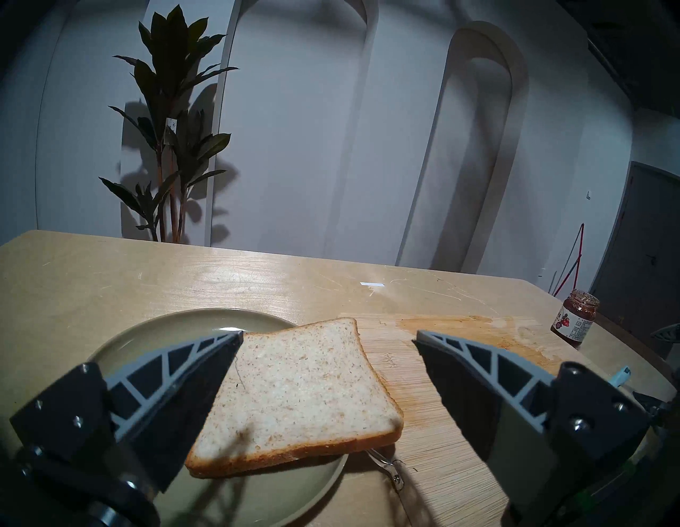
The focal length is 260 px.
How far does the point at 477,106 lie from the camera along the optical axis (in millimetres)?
1790

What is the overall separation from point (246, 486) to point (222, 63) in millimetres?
1737

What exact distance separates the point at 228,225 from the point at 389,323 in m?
1.611

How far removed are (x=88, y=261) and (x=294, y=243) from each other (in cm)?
152.1

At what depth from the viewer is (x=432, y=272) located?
1.892ft

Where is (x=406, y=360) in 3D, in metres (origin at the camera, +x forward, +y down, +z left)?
(0.251, 0.098, -0.071)

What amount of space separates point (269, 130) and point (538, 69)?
2.118 m

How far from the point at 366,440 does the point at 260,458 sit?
60 mm

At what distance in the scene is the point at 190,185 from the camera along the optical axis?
1.345 meters

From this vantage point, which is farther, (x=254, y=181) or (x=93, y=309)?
(x=254, y=181)

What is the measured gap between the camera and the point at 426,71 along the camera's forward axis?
144.0 cm

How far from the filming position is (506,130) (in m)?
1.877

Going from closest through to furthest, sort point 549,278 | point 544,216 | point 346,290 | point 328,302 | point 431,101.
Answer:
point 328,302 → point 346,290 → point 431,101 → point 544,216 → point 549,278

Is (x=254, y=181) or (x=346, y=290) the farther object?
(x=254, y=181)

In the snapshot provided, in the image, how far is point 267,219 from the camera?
5.693 ft

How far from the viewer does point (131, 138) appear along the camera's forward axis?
1203mm

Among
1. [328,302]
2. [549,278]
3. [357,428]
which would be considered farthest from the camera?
[549,278]

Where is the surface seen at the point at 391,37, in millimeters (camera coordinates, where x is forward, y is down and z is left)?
(1322, -1306, -330)

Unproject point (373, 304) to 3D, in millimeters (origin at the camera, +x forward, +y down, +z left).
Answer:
(384, 64, -58)

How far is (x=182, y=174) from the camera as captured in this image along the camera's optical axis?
128.3 centimetres

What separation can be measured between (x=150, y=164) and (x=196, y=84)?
1.664 feet

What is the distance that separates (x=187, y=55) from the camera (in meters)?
1.008

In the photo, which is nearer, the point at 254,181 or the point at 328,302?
the point at 328,302
